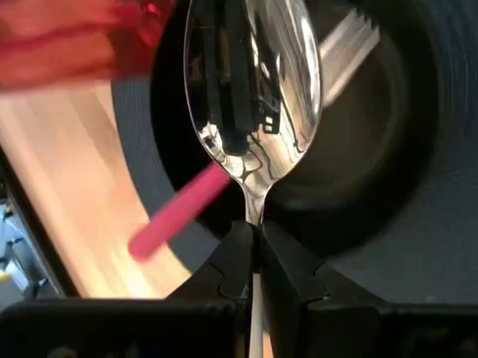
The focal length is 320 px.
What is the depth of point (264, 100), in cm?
10.8
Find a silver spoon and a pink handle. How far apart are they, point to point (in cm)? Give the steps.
Silver spoon: pixel (252, 80), depth ≈ 10.5 cm
Pink handle: pixel (177, 214), depth ≈ 20.5 cm
Offset across the image ≈ 6.7 cm
Depth offset = 20.5 - 10.5 = 10.0 cm
Straight-line distance = sqrt(offset across the image^2 + depth offset^2) = sqrt(6.7^2 + 10.0^2) = 12.0 cm
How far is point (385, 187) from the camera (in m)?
0.190
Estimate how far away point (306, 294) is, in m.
0.061
